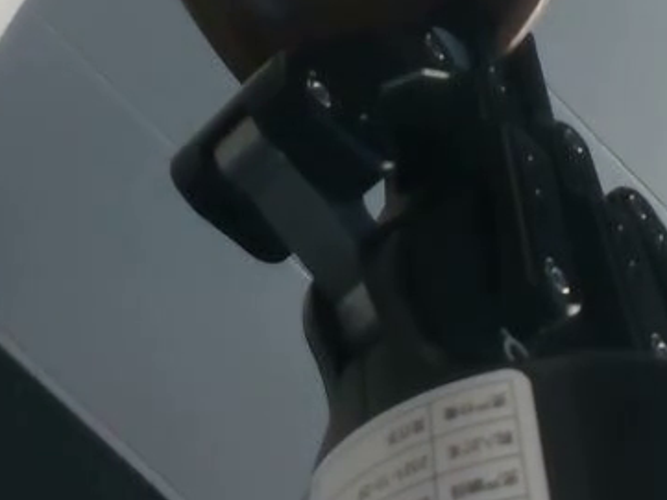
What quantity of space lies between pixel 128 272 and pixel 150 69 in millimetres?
281

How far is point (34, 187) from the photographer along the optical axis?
1431 millimetres

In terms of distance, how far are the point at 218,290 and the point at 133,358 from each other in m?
0.17

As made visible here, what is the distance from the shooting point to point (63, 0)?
4.311ft

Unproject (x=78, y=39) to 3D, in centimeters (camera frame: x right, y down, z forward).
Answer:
(-30.4, -25.1, 133.1)

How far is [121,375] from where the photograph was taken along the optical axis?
1528 mm

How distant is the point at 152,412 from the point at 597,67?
756 millimetres

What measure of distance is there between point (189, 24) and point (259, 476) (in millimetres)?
633

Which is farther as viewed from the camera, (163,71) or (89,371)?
(89,371)

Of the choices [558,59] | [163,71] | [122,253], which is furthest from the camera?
[122,253]

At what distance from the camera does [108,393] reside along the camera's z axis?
1.55 m

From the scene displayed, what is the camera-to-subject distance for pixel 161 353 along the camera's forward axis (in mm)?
1501

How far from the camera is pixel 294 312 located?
1.43 m

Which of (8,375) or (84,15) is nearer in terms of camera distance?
(84,15)

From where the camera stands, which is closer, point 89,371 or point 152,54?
point 152,54

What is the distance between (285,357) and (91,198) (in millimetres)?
321

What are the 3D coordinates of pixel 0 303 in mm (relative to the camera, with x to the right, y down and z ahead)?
(-445, 71, 1515)

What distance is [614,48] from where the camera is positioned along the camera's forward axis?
1.20 meters

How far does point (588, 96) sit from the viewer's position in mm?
1228

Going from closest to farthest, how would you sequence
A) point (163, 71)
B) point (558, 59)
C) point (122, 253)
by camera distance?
point (558, 59)
point (163, 71)
point (122, 253)

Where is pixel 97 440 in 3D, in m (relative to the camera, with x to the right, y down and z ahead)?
(-0.325, 0.261, 1.564)

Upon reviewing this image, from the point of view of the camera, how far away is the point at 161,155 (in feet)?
4.51

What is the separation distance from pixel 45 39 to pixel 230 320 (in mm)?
420
